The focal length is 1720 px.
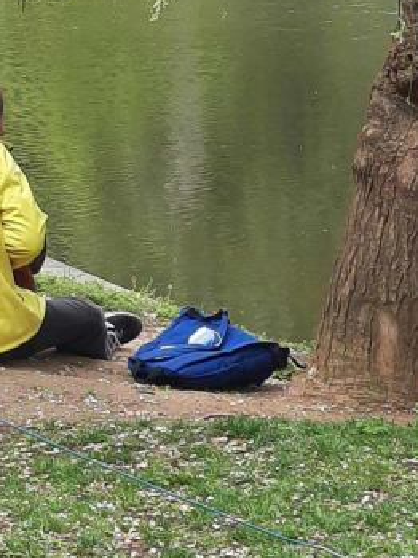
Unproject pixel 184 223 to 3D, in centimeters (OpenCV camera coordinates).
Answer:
(-27, -60, 1876)

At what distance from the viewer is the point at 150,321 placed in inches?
501

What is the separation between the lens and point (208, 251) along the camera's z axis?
17705mm

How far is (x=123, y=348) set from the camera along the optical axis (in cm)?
1061

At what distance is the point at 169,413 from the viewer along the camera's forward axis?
8701 mm

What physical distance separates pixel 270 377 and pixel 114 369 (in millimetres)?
1191

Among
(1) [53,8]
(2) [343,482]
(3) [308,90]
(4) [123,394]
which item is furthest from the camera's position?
(1) [53,8]

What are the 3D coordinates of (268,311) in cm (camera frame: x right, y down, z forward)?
(54, 30, 1567)

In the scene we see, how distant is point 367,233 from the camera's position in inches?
379

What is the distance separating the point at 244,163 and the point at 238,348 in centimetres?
1186

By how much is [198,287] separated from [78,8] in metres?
17.3

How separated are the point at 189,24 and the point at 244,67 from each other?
4039mm

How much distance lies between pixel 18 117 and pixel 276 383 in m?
14.3

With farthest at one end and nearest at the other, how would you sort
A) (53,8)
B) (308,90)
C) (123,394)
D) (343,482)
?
(53,8) > (308,90) > (123,394) > (343,482)

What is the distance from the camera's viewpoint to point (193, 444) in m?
8.06

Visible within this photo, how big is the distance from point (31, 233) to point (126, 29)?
74.9 ft

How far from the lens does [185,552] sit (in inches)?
252

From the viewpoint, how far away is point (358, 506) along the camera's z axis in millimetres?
7225

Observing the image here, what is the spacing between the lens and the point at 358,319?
9.72 m

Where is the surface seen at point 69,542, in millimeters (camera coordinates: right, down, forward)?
(-531, 1004, 6549)

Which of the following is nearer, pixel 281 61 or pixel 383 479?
pixel 383 479

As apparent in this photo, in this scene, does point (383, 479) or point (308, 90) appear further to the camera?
point (308, 90)

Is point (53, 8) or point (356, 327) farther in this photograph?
point (53, 8)
